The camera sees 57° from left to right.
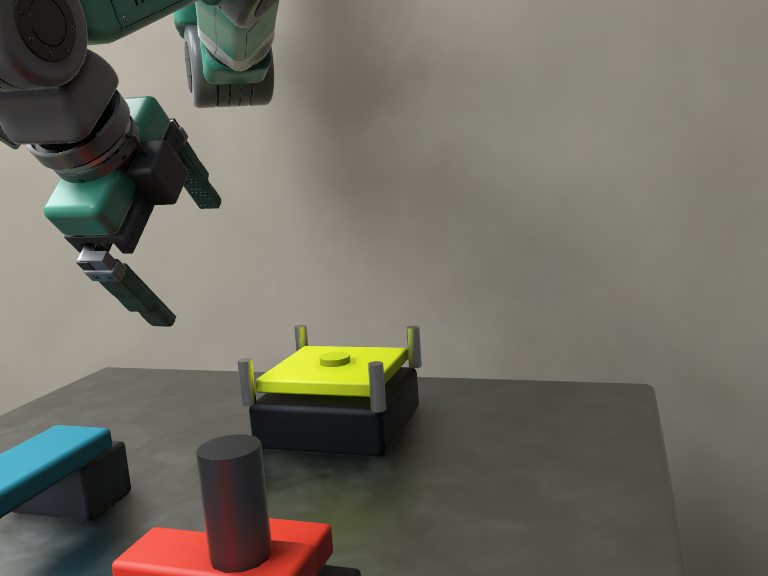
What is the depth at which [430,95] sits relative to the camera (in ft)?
4.011

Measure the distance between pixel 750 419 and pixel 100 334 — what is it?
4.156ft

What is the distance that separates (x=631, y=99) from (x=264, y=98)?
574 millimetres

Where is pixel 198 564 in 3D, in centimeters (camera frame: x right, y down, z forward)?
(-10.6, 15.8, 40.7)

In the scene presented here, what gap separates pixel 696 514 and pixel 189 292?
102.9 centimetres

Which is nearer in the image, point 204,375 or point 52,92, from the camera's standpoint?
point 52,92

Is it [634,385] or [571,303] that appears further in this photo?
[571,303]

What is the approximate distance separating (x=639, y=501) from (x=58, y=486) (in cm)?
52.6

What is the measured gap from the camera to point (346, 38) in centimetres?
124.6

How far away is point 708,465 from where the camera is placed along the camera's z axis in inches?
47.54

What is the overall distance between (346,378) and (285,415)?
78 mm

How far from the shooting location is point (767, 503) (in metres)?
1.191

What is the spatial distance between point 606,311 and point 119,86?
3.320 feet

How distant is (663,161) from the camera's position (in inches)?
44.68

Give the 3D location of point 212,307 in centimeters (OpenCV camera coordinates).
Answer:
(-34.5, 3.9, 143.4)

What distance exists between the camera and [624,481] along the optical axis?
2.188 feet

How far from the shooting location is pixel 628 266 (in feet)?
3.878

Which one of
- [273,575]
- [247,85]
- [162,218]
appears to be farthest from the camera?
[162,218]

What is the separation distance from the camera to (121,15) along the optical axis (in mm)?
469

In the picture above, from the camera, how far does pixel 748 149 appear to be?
109.6cm

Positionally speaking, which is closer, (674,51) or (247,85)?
(247,85)

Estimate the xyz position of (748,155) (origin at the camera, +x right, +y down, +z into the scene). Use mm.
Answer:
(561, -204, 1098)

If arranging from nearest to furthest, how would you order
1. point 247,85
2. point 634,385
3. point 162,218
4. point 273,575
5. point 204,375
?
point 273,575, point 634,385, point 247,85, point 204,375, point 162,218
